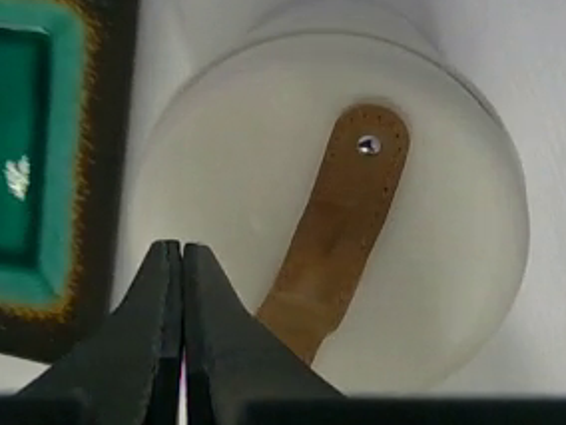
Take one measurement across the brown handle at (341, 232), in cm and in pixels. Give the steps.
Physical size ≈ 1.9 cm
Edge pixels: (301, 216), (371, 245)
Size in pixels = √((371 - 301)² + (245 - 216)²) = 76 px
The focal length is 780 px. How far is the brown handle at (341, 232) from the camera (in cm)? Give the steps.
Distance = focal length × physical size / size in pixels = 780 × 1.9 / 76 = 19.5 cm
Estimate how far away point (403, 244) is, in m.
0.20
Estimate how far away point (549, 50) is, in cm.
32.8
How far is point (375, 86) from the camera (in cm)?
18.8
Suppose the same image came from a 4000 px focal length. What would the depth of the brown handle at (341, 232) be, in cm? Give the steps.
Distance = focal length × physical size / size in pixels = 4000 × 1.9 / 76 = 100.0 cm
